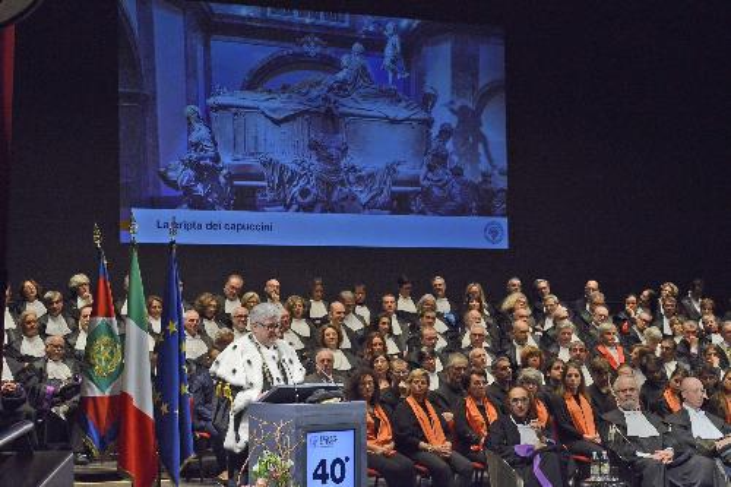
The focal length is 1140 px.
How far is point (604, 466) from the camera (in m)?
7.834
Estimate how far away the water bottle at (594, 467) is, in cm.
796.3
